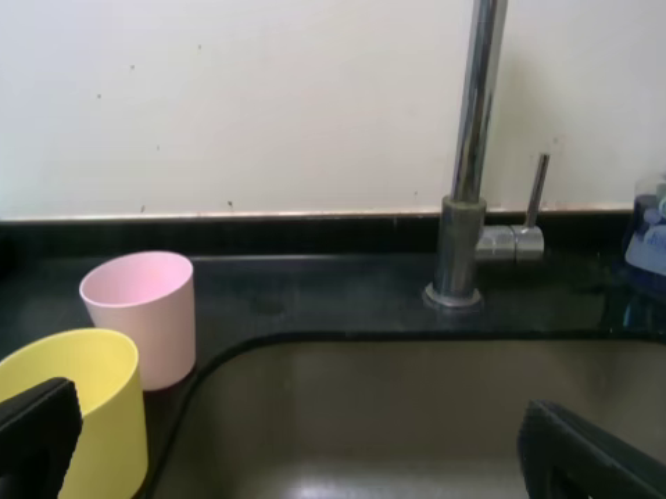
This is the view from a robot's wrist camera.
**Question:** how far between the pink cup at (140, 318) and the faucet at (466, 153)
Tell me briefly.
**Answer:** It comes to 273 millimeters.

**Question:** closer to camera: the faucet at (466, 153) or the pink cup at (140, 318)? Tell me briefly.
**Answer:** The pink cup is closer.

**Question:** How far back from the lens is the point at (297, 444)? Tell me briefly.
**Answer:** 399 millimeters, roughly.

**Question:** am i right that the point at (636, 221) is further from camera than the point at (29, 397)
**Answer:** yes

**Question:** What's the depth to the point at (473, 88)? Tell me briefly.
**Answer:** Maybe 353 millimeters.

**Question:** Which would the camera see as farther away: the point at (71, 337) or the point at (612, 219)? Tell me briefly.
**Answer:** The point at (612, 219) is further away.

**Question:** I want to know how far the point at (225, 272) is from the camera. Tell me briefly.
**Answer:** The depth is 468 millimeters.

